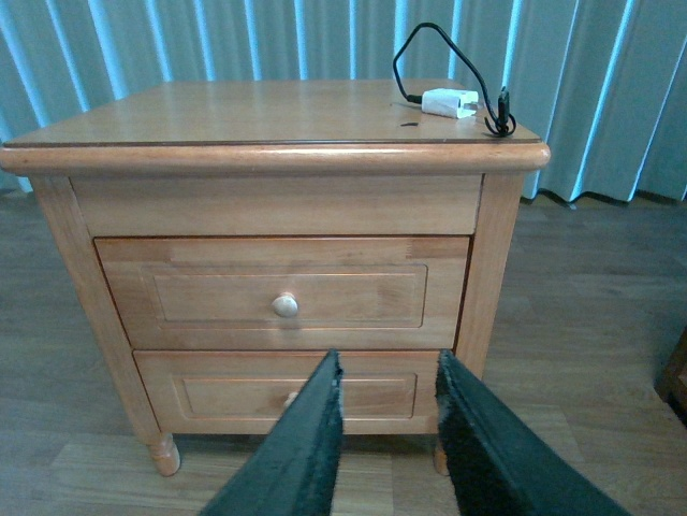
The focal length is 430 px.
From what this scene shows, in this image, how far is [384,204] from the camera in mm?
394

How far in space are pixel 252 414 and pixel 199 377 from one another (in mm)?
88

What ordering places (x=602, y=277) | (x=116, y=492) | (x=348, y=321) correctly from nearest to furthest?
(x=348, y=321)
(x=116, y=492)
(x=602, y=277)

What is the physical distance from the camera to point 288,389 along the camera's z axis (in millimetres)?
524

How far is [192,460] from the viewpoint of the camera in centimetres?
65.7

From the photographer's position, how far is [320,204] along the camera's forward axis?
1.291 ft

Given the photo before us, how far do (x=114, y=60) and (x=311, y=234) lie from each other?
1.20 m

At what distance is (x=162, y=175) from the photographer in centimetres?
37.7

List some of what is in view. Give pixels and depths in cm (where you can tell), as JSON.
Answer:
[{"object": "white plug", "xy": [449, 103], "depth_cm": 43.6}, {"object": "drawer", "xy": [284, 292], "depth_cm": 44.7}, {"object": "dresser", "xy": [268, 113]}, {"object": "black cable", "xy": [461, 55]}]

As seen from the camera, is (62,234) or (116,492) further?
(116,492)

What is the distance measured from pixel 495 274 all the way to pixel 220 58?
1145 millimetres

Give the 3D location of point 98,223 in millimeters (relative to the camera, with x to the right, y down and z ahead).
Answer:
(-235, -39, 406)

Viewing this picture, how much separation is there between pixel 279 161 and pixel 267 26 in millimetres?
1049

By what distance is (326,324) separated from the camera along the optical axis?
470 millimetres

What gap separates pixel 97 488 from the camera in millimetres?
621

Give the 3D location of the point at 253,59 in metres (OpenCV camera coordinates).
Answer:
(-0.267, -0.602, 1.256)

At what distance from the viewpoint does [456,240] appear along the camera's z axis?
0.41 meters

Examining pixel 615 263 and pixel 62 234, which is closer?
pixel 62 234
